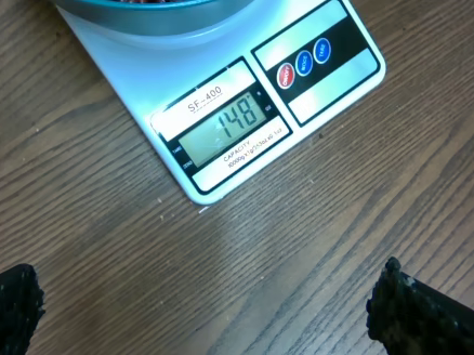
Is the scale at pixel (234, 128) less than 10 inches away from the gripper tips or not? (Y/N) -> Y.
